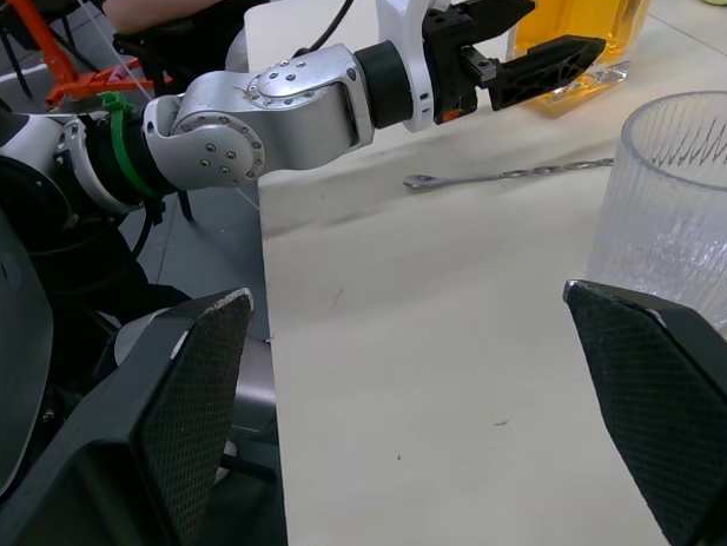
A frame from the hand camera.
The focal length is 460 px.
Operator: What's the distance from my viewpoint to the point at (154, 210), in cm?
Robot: Roughly 32.1 centimetres.
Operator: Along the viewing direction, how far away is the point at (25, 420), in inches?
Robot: Roughly 10.3 inches.
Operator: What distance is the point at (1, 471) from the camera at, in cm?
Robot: Roughly 24.2 centimetres.
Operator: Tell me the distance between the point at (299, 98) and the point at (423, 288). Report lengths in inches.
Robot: Roughly 5.0 inches.
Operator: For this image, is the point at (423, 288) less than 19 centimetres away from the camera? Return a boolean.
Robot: False
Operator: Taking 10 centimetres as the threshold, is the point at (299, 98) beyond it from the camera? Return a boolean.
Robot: True
